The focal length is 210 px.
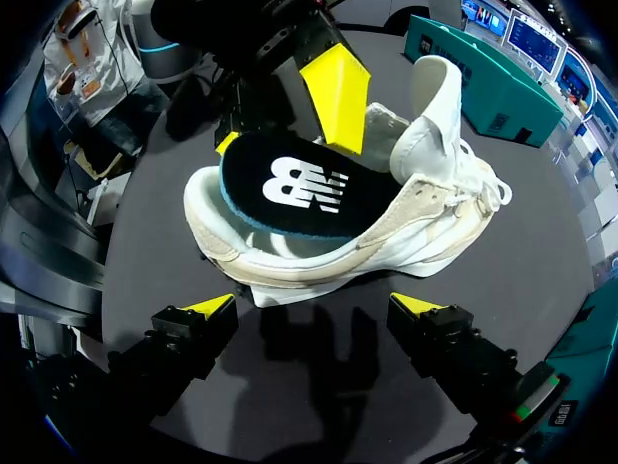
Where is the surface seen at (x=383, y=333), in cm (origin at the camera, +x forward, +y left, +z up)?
(16.3, -6.5, -9.0)

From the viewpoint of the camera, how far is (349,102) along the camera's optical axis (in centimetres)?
7.0

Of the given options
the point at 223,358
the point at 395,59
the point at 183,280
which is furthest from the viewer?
the point at 395,59

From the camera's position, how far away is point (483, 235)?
0.622 feet

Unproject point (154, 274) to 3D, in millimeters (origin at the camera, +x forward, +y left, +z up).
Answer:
(192, 176, -51)

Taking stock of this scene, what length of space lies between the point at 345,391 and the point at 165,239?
24.5cm

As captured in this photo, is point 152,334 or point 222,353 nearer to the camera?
point 152,334

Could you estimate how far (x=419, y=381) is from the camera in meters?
0.140

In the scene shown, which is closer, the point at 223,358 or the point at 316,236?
the point at 316,236

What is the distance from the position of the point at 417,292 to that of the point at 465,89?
0.381 metres

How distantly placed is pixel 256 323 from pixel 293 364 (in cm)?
4.9

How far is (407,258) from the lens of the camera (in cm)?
13.4

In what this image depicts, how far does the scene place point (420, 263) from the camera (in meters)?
0.153

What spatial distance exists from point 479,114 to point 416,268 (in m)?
0.324

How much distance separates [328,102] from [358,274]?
100 mm

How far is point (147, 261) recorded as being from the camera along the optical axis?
0.198 metres

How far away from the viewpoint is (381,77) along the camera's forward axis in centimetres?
32.6

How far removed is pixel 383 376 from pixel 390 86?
44.4 centimetres

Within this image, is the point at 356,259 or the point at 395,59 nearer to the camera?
the point at 356,259

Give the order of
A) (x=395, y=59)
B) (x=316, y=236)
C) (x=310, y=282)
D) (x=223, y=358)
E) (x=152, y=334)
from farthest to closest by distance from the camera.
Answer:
(x=395, y=59)
(x=223, y=358)
(x=310, y=282)
(x=316, y=236)
(x=152, y=334)

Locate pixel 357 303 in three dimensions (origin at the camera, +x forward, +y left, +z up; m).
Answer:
(0.175, -0.042, -0.063)

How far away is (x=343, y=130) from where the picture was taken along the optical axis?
7.1 cm

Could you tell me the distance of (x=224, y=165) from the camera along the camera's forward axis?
85mm
